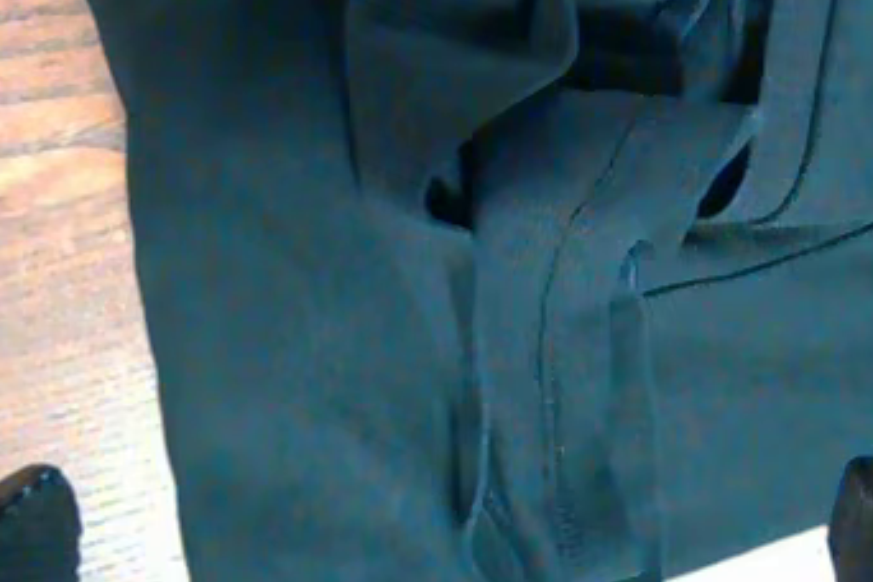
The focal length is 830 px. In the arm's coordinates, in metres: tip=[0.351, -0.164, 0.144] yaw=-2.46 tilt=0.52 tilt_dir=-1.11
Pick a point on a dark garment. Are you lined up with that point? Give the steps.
Dark garment: at (690, 179)
Spot straight below the gripper: (374, 361)
Offset right in the picture ≈ 0.079 m
Offset up in the picture ≈ 0.048 m
Picture right, in the arm's axes = (cos(yaw), sin(yaw)) = (cos(-2.46), sin(-2.46)) = (-0.777, -0.630)
Picture up, in the arm's axes = (-sin(yaw), cos(yaw)) = (0.630, -0.777)
Move = offset right × picture right + offset up × picture up = 0.079 × (-0.777, -0.630) + 0.048 × (0.630, -0.777) = (-0.031, -0.087) m
Target = tip + move = (0.351, -0.164) + (-0.031, -0.087) = (0.320, -0.251) m
Distance to move = √((-0.031)² + (-0.087)²) = 0.092 m
Lined up (within 0.02 m)? 0.092 ≥ 0.02, so no
